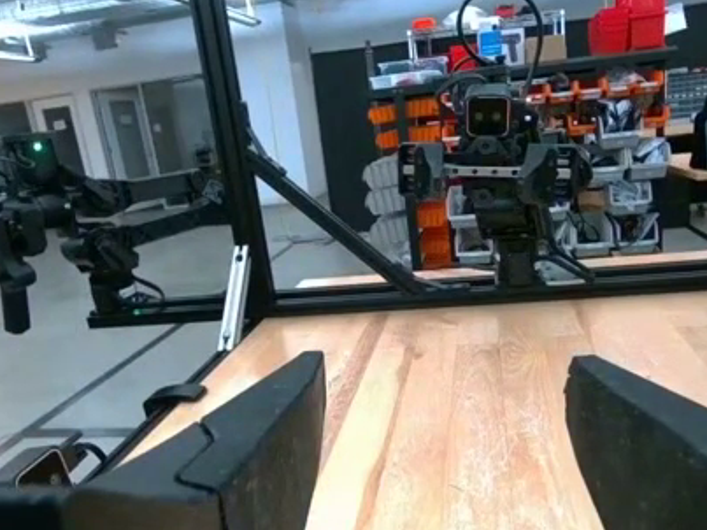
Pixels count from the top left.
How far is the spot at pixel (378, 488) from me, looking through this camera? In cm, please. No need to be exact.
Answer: 41 centimeters
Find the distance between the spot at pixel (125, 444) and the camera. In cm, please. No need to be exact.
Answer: 52 centimeters
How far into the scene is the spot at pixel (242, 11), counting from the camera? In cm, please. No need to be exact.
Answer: 505 centimeters
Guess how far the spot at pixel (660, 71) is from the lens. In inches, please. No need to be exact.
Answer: 79 inches
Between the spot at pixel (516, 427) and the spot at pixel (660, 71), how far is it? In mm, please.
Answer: 2007 millimeters
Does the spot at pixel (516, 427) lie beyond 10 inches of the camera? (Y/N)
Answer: Y
